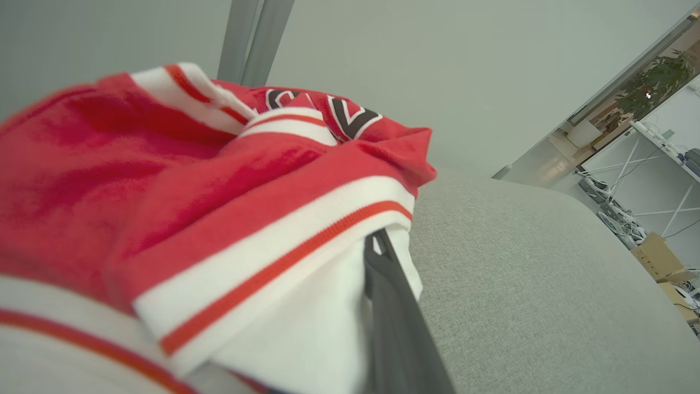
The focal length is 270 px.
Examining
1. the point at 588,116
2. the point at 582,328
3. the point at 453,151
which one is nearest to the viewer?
the point at 582,328

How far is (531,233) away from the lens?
36.6 centimetres

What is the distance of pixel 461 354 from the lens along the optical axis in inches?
7.01

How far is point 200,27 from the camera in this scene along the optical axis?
0.369 metres

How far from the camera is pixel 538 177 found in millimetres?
2250

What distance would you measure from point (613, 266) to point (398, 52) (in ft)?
1.773

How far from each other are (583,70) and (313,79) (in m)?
0.766

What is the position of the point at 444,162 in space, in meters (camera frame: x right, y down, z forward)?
(0.298, -0.107, 0.854)

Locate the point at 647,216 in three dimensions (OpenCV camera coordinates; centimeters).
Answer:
(272.3, 17.7, 235.4)

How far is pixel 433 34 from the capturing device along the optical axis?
493 mm

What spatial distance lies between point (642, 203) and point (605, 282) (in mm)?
3144

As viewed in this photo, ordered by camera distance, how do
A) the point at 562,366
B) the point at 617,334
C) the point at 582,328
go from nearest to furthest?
the point at 562,366
the point at 582,328
the point at 617,334

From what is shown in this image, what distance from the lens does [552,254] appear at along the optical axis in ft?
1.150

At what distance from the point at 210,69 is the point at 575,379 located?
572 mm

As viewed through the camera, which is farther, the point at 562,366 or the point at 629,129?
the point at 629,129

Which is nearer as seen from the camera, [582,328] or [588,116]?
[582,328]

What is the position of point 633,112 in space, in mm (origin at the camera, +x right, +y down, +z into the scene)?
(3681, -1094, 3332)

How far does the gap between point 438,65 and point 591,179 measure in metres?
3.147

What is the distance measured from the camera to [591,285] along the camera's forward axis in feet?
1.148

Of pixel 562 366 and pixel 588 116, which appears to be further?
pixel 588 116

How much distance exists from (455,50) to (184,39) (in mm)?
479

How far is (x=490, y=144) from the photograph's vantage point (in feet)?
2.819

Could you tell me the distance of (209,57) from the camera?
1.321ft
